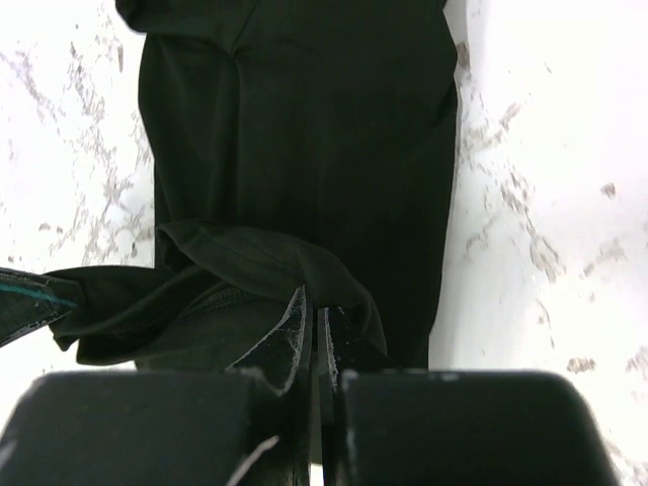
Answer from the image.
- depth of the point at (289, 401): 1.7 inches
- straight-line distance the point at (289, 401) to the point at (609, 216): 7.6 inches
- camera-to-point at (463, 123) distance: 7.9 inches
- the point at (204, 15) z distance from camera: 9.4 inches
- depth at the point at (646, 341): 6.8 inches
